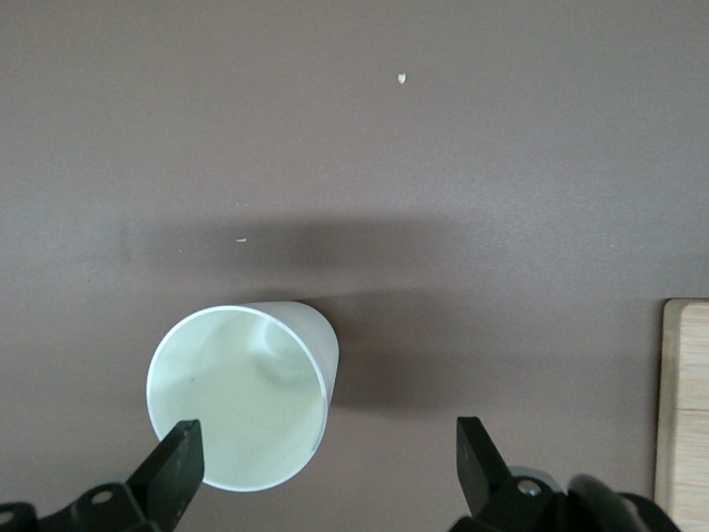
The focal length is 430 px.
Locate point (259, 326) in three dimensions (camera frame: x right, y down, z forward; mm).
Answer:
(-55, 35, 249)

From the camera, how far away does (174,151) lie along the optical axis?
0.26 meters

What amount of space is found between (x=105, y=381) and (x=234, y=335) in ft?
0.34

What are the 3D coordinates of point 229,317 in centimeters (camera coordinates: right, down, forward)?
(-6.1, 2.6, 21.3)

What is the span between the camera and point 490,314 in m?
0.23

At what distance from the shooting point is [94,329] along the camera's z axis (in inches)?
10.63

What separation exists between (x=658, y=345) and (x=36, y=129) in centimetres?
38.1

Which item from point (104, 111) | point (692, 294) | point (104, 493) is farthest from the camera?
point (104, 111)

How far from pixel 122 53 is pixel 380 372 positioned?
0.791 feet

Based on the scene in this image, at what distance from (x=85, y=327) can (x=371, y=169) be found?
0.20 meters

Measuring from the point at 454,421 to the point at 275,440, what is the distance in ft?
0.33

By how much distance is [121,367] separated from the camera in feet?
0.88

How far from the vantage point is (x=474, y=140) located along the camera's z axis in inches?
9.05

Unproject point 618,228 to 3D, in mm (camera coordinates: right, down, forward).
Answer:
(138, -19, 222)

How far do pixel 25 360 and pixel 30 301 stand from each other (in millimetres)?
39

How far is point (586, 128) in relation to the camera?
22.1cm

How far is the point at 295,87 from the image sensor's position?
0.793 feet

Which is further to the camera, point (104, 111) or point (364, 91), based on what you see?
point (104, 111)

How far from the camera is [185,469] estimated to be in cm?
13.4

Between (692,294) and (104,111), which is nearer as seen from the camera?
(692,294)

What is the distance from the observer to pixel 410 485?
0.808ft

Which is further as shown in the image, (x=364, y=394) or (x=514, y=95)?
(x=364, y=394)

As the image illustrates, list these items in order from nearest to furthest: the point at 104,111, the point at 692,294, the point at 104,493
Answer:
the point at 104,493 < the point at 692,294 < the point at 104,111
